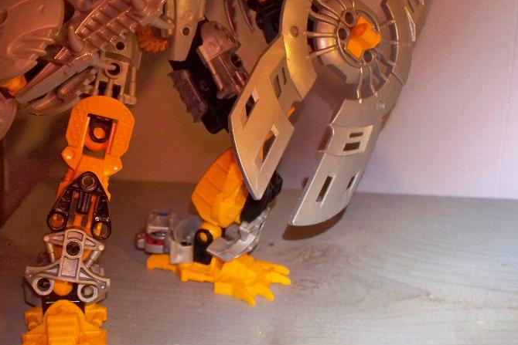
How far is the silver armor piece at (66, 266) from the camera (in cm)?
30.9
